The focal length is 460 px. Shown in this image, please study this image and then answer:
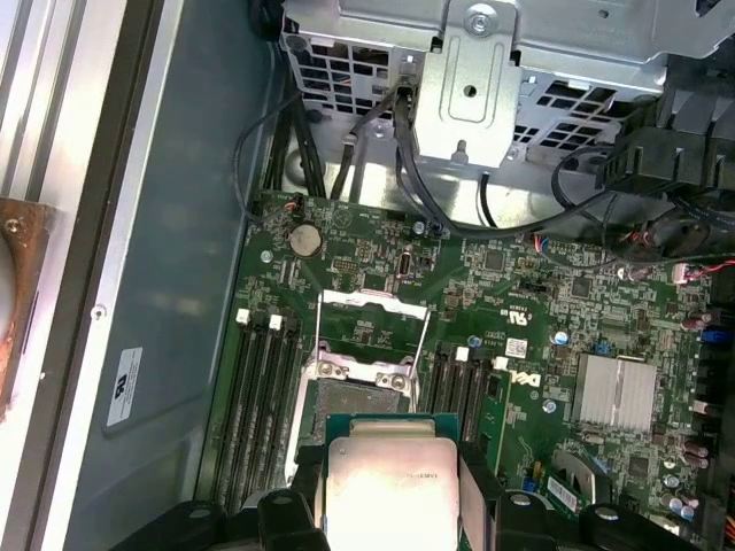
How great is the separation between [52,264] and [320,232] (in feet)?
0.638

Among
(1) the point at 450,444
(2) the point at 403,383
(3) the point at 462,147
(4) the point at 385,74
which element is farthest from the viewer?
(2) the point at 403,383

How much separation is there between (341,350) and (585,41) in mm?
216

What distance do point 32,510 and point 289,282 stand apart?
179 millimetres

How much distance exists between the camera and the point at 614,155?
0.795 ft

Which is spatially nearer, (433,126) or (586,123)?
(433,126)

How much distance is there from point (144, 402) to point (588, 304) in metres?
0.262

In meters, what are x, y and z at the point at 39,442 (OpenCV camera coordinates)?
(-0.102, 0.051, 0.141)

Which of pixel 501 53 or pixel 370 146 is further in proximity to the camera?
pixel 370 146

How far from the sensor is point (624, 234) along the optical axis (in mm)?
295

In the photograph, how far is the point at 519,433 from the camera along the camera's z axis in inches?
11.27

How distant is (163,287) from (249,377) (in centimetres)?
11.0

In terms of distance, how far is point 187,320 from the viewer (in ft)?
0.762

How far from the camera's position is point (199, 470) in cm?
28.6

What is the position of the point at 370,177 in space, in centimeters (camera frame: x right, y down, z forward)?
(0.4, -7.1, 31.6)

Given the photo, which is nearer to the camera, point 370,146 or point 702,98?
point 702,98

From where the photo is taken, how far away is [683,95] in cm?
22.3

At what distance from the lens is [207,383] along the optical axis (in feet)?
0.917

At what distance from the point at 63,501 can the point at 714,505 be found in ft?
1.108

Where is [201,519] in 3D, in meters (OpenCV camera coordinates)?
(-0.036, 0.053, 0.100)

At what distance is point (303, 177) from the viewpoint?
0.317 metres

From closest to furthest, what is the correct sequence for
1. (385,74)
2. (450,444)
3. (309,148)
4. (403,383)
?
(450,444)
(385,74)
(403,383)
(309,148)

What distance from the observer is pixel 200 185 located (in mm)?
216
